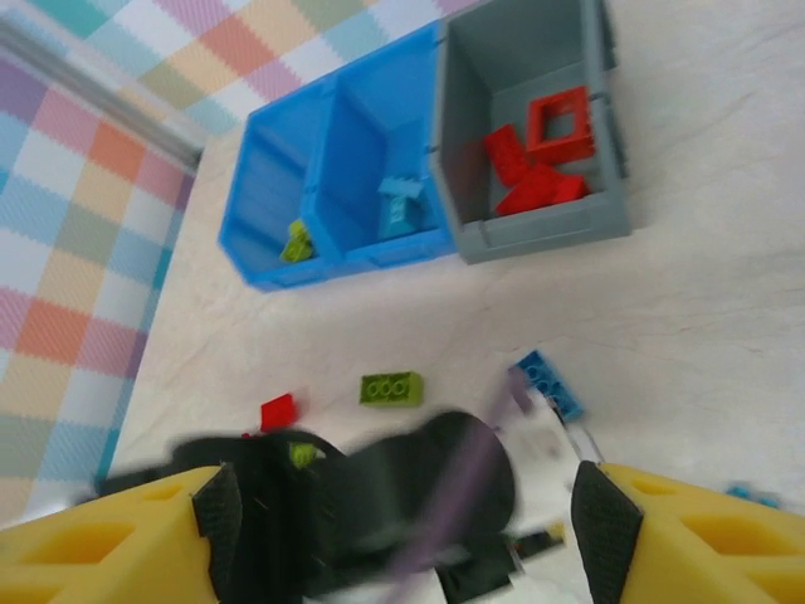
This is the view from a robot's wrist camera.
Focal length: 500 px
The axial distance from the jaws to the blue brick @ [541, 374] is 0.28 m.
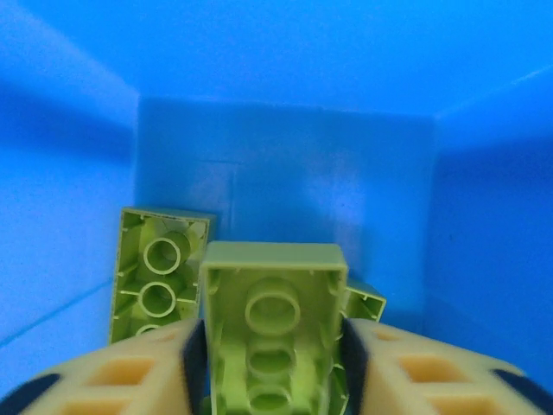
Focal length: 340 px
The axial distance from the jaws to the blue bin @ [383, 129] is 0.07 m.
